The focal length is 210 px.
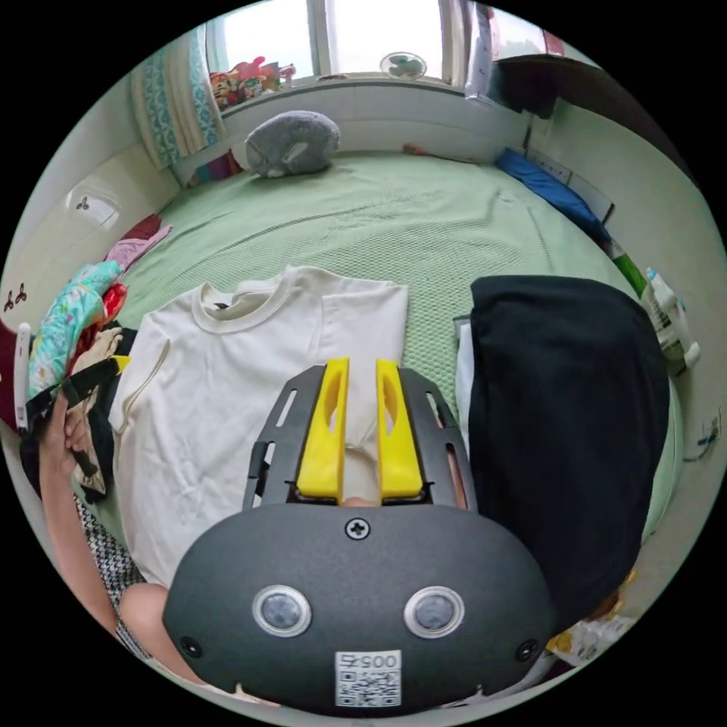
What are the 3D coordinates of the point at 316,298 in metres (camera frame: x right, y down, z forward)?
(-0.075, -0.107, 0.312)

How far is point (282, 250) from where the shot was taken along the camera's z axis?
0.378 metres

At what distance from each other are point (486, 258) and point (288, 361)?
0.395 m

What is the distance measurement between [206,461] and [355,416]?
21.0 centimetres

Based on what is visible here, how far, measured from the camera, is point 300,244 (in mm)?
381

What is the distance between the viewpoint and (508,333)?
15.8 centimetres

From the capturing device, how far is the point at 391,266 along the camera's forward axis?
0.333m

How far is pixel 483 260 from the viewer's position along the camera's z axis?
33.3 cm

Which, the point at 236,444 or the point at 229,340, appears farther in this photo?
the point at 229,340

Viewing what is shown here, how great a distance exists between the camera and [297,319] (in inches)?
11.74

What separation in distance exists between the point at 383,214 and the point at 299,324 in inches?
14.61

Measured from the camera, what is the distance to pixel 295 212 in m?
0.476

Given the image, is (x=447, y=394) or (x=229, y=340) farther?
(x=229, y=340)

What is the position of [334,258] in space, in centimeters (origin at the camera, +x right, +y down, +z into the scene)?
(-5.6, -19.6, 34.8)

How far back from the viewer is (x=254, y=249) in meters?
0.396

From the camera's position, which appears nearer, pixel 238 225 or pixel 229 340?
pixel 229 340

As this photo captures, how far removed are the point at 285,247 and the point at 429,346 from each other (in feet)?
1.169

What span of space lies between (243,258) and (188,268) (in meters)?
0.190

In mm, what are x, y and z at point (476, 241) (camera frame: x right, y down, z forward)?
(233, -263, 361)

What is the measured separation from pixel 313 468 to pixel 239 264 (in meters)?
0.471

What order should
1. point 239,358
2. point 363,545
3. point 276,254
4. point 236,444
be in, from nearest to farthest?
point 363,545 < point 236,444 < point 239,358 < point 276,254

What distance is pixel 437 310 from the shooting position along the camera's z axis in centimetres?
28.5

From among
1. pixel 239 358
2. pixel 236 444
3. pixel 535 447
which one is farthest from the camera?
pixel 239 358
